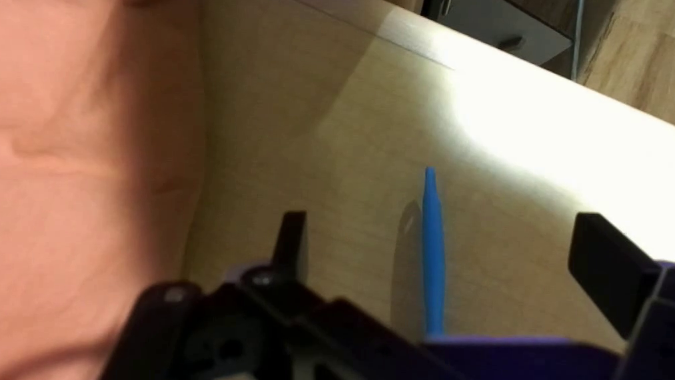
Measured in 3D, the distance from the spot at pixel <549, 189> to the spot at pixel <621, 80> is 100.7 cm.
Relative to the camera, the spot at pixel <360, 37> sits at a depth of 24.8 cm.
Depth comparison of the spot at pixel <621, 80> and the spot at pixel <549, 189>: the farther is the spot at pixel <621, 80>.
Measured point to point, the spot at pixel <440, 323> and the spot at pixel <165, 58> are 17.2 cm apart.
The real-world distance between the spot at pixel <181, 249> and the spot at pixel <173, 21> is approximately 10.4 cm.
From where the picture was taken, the spot at pixel <165, 58> is about 21.8 cm away.
